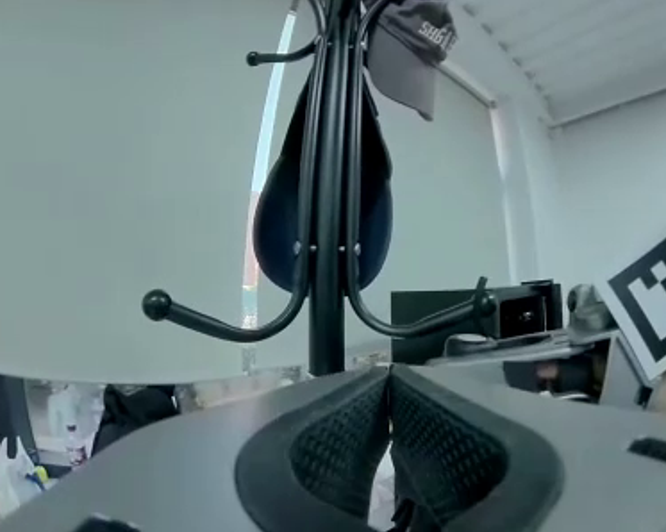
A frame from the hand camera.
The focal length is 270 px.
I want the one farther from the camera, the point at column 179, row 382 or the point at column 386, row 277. That's the point at column 386, row 277.
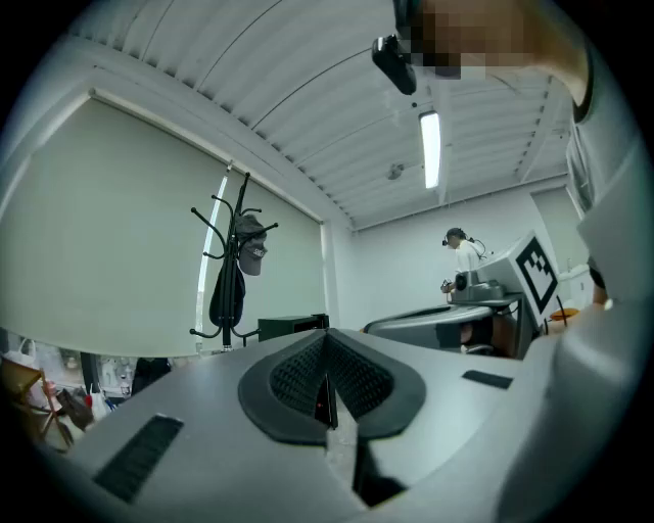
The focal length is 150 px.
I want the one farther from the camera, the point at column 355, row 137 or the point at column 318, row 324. That's the point at column 355, row 137.
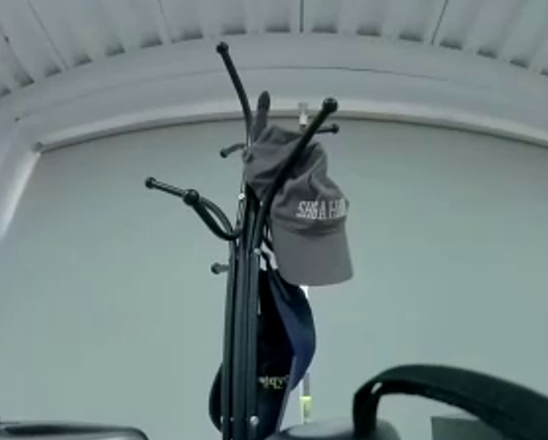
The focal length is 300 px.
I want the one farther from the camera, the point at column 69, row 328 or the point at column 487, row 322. That's the point at column 69, row 328.
